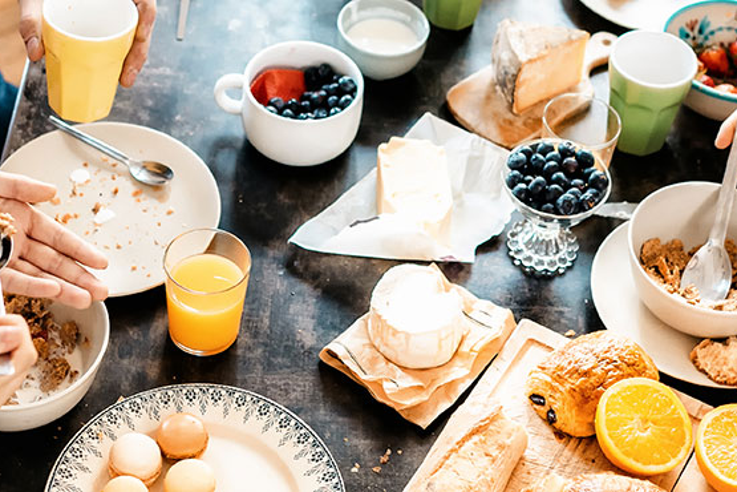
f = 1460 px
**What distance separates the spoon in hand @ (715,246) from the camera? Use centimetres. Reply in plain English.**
127 cm.

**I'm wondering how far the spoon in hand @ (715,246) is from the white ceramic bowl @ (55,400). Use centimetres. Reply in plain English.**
Just about 58 cm.

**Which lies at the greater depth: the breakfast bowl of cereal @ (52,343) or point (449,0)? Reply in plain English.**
Looks like point (449,0).

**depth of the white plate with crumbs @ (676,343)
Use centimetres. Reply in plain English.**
126 cm from the camera.

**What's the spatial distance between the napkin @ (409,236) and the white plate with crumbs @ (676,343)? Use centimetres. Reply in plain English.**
Approximately 25 cm.

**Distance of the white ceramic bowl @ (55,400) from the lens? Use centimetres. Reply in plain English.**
Around 113 cm.

